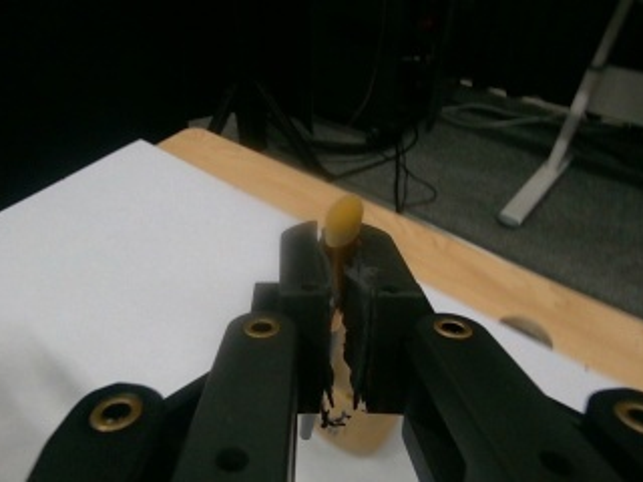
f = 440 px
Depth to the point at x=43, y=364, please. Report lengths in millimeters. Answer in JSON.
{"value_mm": 355}

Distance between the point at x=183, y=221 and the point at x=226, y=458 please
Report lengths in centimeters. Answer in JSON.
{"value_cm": 47.1}

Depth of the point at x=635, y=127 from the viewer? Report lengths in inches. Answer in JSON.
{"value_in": 72.8}

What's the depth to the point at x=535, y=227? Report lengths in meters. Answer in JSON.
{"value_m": 1.441}

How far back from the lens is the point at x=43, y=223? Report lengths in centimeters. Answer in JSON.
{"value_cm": 48.4}

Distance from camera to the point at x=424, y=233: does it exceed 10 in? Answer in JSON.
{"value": true}

